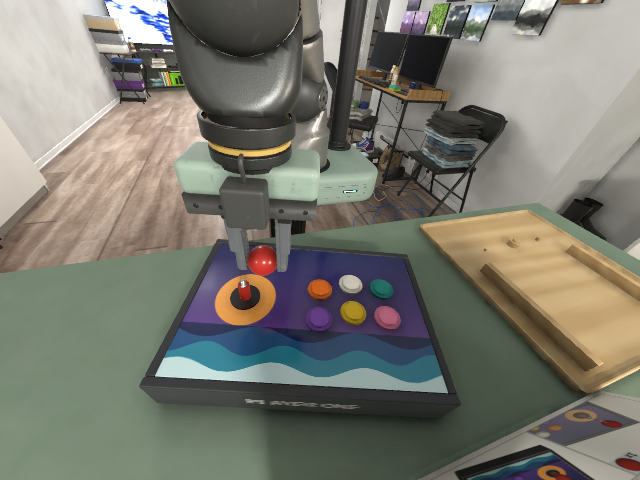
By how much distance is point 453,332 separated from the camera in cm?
36.5

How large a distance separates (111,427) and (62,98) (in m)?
3.779

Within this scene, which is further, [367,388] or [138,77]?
[138,77]

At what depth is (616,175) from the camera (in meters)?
1.600

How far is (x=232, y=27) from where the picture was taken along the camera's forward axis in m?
0.123

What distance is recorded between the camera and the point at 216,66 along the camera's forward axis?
0.466ft

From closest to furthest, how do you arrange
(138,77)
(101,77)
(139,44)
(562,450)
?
(562,450) < (101,77) < (138,77) < (139,44)

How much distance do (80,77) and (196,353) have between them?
4350 mm

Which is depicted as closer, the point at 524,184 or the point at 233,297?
the point at 233,297

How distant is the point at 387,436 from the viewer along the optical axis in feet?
0.861

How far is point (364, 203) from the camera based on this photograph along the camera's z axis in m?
2.162

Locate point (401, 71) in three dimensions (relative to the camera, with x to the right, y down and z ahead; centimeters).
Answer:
(75.2, -155.5, 222.4)

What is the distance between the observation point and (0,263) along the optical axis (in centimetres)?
133.6

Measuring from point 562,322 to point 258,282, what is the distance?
1.602 feet

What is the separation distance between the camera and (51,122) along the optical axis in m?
2.331

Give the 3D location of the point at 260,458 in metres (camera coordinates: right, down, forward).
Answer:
(-0.059, 0.218, 0.240)

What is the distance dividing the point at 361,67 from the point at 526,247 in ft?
14.203

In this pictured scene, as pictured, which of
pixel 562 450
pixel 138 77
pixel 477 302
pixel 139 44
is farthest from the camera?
pixel 139 44

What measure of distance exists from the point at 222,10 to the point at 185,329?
28.8 cm

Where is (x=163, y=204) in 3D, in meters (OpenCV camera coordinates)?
(-1.222, -0.277, 1.882)

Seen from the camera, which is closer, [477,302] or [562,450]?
[562,450]

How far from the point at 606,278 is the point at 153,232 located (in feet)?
6.747

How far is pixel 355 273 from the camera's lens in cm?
36.6
